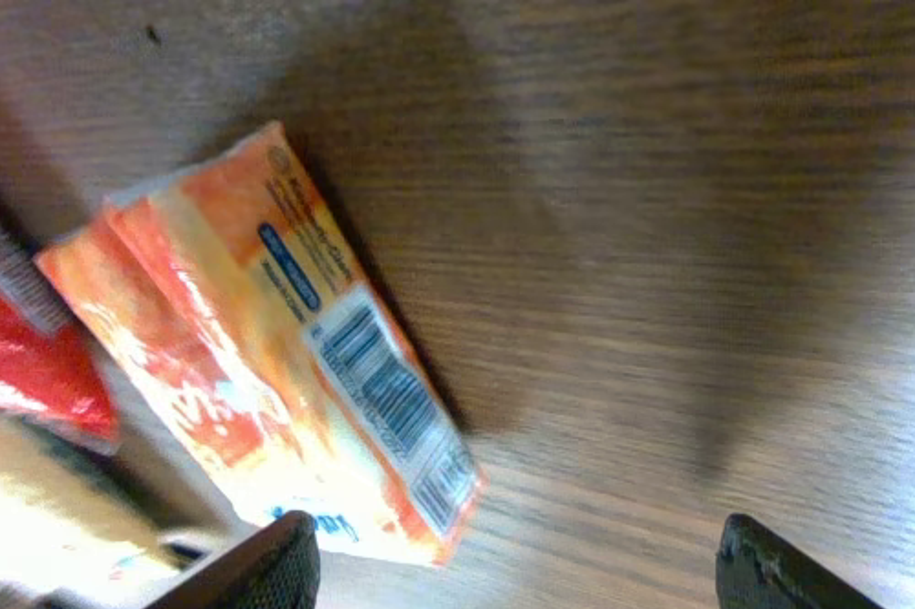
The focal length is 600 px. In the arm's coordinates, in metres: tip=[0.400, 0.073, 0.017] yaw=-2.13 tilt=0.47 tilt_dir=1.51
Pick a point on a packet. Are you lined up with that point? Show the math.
Packet: at (209, 277)
Where the gripper would land: (567, 439)
Offset right in the picture ≈ -0.045 m
Offset up in the picture ≈ 0.042 m
Picture right, in the arm's axes = (cos(yaw), sin(yaw)) = (cos(-2.13), sin(-2.13)) = (-0.531, -0.848)
Picture up, in the arm's axes = (-sin(yaw), cos(yaw)) = (0.848, -0.531)
Move = offset right × picture right + offset up × picture up = -0.045 × (-0.531, -0.848) + 0.042 × (0.848, -0.531) = (0.060, 0.016) m
Goal = tip + move = (0.400, 0.073) + (0.060, 0.016) = (0.460, 0.089) m
Distance to move = √(0.060² + 0.016²) = 0.062 m
Lined up (within 0.02 m)? 0.062 ≥ 0.02, so no
